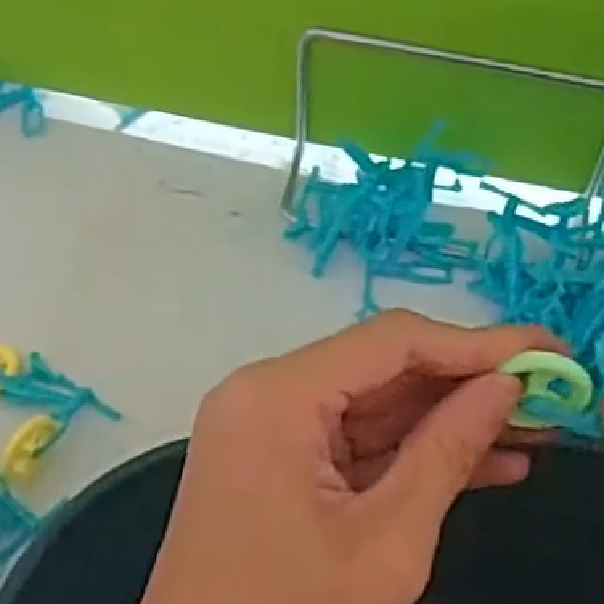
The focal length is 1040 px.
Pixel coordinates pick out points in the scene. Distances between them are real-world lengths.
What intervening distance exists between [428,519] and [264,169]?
0.989 feet

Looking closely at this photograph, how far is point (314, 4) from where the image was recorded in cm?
65.6

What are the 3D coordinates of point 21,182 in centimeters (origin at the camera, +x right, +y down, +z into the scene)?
(-14.2, -6.1, 52.6)

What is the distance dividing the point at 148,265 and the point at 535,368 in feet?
0.862

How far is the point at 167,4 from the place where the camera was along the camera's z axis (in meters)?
0.621

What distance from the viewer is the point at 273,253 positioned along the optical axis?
0.495 m

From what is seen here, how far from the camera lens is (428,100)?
57.4cm

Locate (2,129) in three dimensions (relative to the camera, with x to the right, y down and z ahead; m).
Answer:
(-0.155, -0.090, 0.540)

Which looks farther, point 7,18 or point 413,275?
point 7,18

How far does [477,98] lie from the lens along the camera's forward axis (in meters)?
0.572

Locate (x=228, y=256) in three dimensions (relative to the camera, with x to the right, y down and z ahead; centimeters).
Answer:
(-3.5, -2.2, 49.7)

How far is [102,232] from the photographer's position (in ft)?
1.660

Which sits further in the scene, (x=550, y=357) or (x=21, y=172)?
(x=21, y=172)

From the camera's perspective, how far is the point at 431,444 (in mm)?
258

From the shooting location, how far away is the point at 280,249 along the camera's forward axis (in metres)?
0.496

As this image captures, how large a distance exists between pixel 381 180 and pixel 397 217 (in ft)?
0.062

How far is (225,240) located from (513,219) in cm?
13.7

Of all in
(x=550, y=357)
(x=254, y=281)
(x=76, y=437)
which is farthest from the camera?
(x=254, y=281)

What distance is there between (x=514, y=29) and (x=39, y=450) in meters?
0.417

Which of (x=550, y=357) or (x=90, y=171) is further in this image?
(x=90, y=171)

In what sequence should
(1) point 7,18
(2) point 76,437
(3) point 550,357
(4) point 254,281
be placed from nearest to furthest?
(3) point 550,357
(2) point 76,437
(4) point 254,281
(1) point 7,18

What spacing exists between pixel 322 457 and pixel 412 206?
25.6cm

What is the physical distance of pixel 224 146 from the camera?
0.531 m
